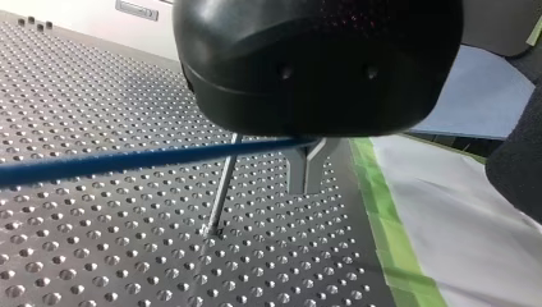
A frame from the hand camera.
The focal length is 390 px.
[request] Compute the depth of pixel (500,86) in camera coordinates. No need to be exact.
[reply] Estimated at 0.96 meters.
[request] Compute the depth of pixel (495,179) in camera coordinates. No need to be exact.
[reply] Estimated at 0.72 meters.
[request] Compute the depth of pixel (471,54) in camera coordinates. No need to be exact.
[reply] Estimated at 1.09 meters.
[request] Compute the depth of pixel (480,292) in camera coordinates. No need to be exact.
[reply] Estimated at 0.36 meters.
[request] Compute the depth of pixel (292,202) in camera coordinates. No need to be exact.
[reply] Estimated at 0.40 meters.
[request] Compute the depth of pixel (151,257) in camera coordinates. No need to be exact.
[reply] Estimated at 0.27 meters.
